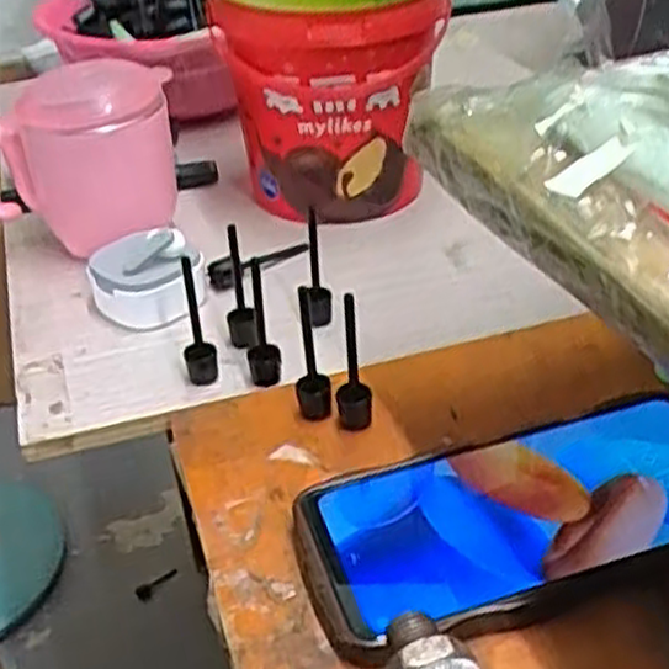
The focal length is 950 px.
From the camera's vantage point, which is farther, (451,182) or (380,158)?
(380,158)

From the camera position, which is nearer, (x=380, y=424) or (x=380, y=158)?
(x=380, y=424)

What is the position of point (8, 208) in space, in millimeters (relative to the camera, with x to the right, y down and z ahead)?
(-182, -70, 533)

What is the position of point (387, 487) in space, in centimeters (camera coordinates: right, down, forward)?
(2.0, 5.7, 35.8)

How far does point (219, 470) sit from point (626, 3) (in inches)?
11.47

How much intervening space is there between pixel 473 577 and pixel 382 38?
0.965 feet

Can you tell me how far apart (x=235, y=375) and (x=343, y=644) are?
0.171 m

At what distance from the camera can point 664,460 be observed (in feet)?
1.178

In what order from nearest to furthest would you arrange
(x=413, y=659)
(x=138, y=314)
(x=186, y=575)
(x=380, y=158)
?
1. (x=413, y=659)
2. (x=138, y=314)
3. (x=380, y=158)
4. (x=186, y=575)

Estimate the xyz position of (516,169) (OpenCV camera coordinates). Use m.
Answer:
(0.057, -0.051, 0.295)

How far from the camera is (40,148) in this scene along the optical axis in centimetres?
49.5

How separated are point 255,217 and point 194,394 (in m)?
0.177

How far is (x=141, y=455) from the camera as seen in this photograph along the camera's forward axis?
1423 mm

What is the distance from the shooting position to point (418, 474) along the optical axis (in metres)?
0.363

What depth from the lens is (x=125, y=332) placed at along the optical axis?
0.482m

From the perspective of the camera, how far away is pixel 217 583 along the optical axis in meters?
0.341

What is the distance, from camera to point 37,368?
45.6 centimetres

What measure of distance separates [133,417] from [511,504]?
172 mm

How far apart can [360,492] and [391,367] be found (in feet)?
0.315

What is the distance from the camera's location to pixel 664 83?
30.6 cm

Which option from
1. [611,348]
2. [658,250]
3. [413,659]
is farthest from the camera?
[611,348]

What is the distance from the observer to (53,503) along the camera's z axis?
149.2 centimetres

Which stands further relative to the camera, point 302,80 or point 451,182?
point 302,80
